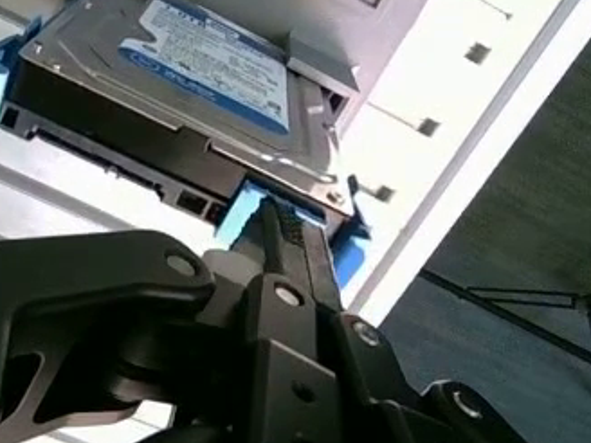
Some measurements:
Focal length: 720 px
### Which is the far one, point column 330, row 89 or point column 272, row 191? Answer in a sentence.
Between point column 330, row 89 and point column 272, row 191, the one lying at greater depth is point column 330, row 89.

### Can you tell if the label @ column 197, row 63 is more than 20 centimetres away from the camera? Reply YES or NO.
YES

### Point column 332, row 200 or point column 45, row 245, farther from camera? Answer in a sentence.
In terms of distance to the camera, between point column 332, row 200 and point column 45, row 245 the larger belongs to point column 332, row 200.

